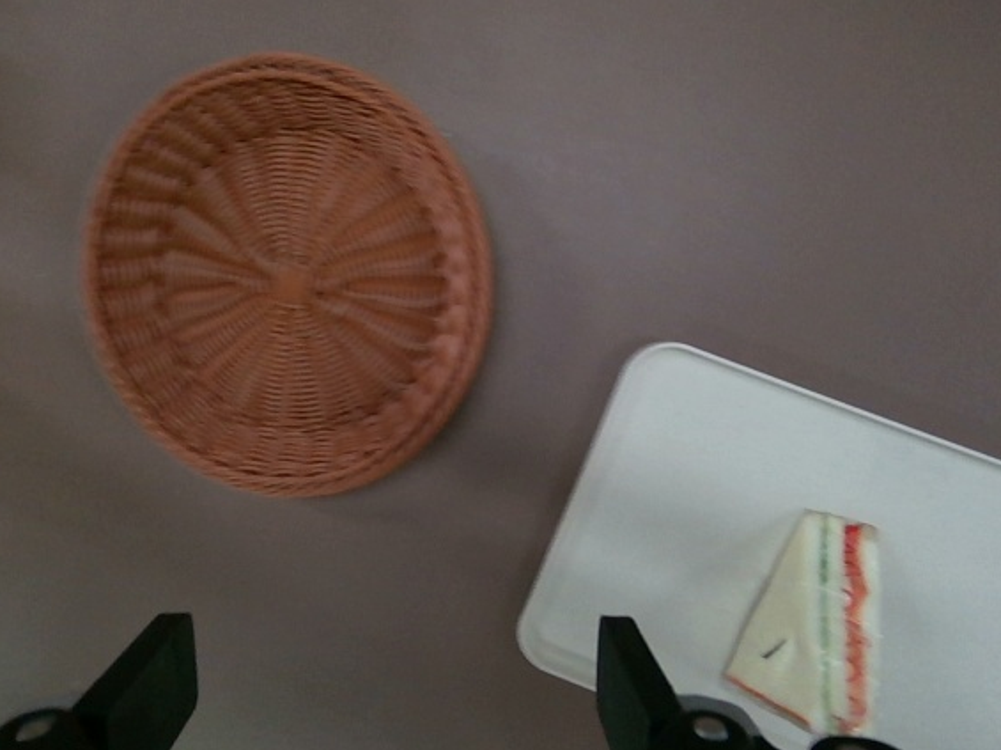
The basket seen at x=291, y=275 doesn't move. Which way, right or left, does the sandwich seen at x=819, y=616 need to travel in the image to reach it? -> left
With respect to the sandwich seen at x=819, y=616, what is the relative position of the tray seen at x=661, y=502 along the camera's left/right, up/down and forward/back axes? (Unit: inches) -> 4.4 in to the left, 3.2 in up and 0.2 in forward
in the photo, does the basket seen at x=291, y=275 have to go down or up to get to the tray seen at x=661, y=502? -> down
